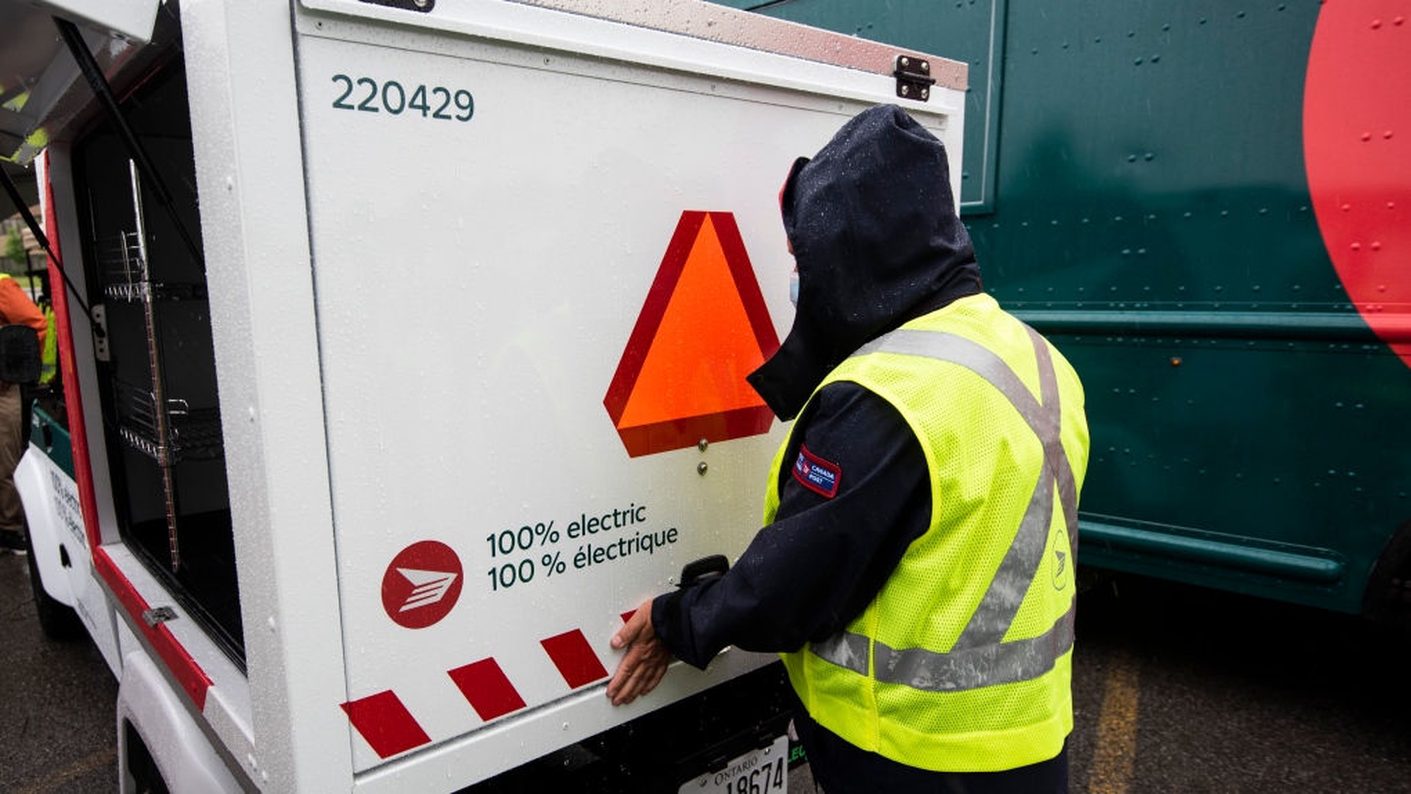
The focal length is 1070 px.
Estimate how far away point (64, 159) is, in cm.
226.9
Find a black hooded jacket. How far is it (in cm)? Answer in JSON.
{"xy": [855, 432], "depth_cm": 136.3}
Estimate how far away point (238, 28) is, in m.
1.18
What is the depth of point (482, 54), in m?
1.36
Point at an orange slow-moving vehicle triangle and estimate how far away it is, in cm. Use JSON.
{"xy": [696, 345], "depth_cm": 167.5}
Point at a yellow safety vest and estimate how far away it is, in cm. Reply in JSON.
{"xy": [973, 554], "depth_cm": 138.0}
